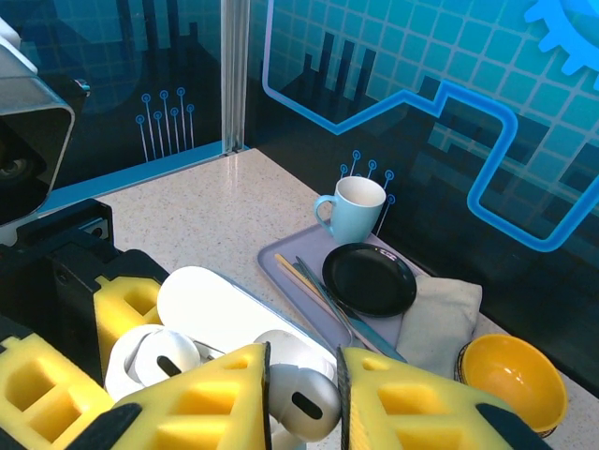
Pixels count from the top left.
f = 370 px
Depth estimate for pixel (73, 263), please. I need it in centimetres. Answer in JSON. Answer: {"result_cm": 12.1}
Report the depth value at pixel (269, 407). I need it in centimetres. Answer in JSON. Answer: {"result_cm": 8.0}
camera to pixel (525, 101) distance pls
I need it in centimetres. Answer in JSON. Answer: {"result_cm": 43.8}
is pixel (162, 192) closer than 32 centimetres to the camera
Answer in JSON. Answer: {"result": false}
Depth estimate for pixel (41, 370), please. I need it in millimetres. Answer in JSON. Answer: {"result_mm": 94}
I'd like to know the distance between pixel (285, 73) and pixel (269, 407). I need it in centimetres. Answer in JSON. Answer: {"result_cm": 71.3}
